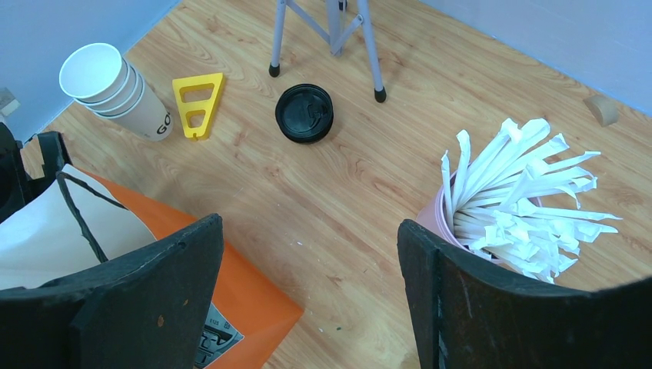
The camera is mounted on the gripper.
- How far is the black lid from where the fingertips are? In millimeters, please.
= 413
